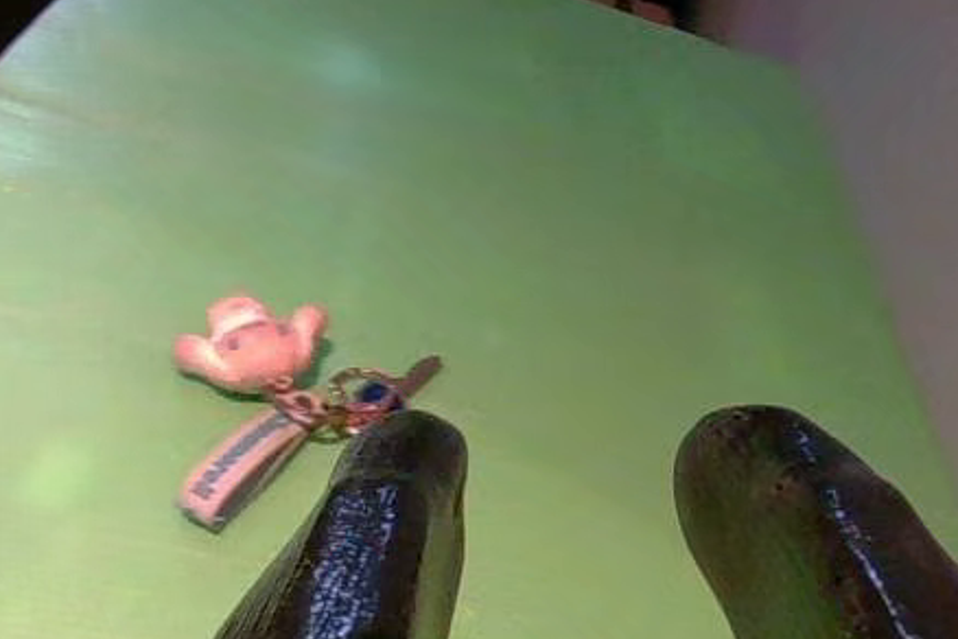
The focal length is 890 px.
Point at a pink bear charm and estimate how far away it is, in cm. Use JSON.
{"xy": [250, 353], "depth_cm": 29.1}
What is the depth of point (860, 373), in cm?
41.7
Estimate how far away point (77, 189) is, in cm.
34.9
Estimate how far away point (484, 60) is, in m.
0.530
